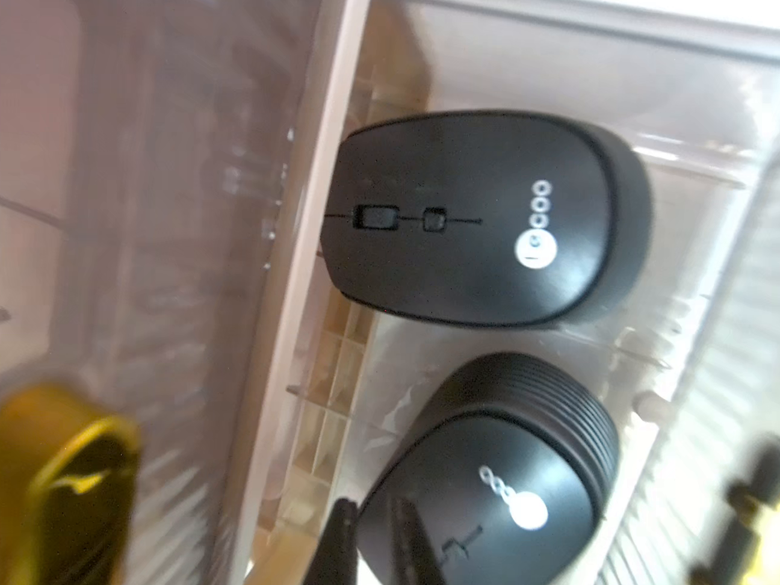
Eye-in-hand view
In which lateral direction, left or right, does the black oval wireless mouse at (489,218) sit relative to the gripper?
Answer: Right.
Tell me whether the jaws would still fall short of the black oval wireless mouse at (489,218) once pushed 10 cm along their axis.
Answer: No.
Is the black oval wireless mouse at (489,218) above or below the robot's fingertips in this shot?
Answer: Above.
